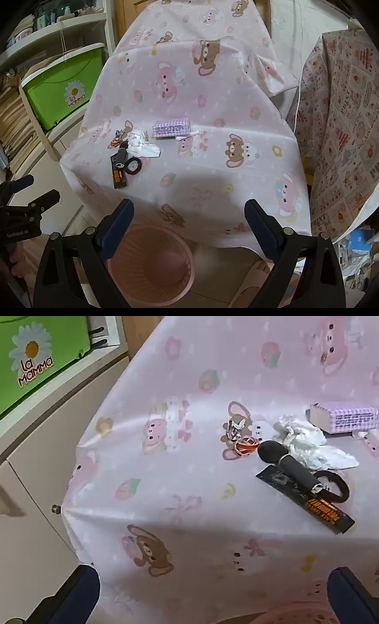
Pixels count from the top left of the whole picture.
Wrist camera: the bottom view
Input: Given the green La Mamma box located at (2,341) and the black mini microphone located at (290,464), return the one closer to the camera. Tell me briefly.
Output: The black mini microphone, it seems.
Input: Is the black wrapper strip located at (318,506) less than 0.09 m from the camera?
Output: no
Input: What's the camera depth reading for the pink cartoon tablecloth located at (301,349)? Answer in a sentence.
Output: It's about 0.280 m away.
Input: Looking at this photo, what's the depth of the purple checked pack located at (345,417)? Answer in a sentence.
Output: It's 0.261 m away.
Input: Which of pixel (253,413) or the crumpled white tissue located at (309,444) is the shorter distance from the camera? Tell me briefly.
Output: Going with the crumpled white tissue located at (309,444).
